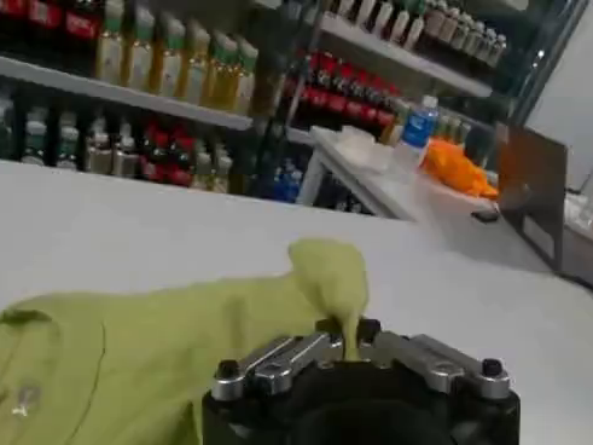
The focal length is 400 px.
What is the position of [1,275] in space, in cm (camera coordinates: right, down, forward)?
(-21.6, 3.9, 30.6)

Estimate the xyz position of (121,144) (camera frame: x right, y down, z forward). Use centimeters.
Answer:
(-49.1, -21.9, 116.1)

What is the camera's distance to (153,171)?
121.6 cm

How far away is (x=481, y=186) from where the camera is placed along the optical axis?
1134mm

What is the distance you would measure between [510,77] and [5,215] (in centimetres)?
175.3

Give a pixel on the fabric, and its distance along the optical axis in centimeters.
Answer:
(117, 350), 26.1 centimeters

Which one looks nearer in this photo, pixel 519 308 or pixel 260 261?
pixel 260 261

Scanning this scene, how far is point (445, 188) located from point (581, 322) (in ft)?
1.850

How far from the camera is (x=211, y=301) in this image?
1.046 ft

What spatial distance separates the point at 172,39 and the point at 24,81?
18.10 inches

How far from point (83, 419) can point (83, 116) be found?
122.1cm

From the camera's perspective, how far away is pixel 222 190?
133.3 centimetres

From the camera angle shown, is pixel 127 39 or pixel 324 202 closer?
pixel 127 39

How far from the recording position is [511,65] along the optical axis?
1.567 m

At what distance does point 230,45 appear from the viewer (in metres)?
1.163

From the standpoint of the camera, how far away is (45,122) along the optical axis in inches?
44.23

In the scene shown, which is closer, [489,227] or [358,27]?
[489,227]

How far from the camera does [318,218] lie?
59.0cm
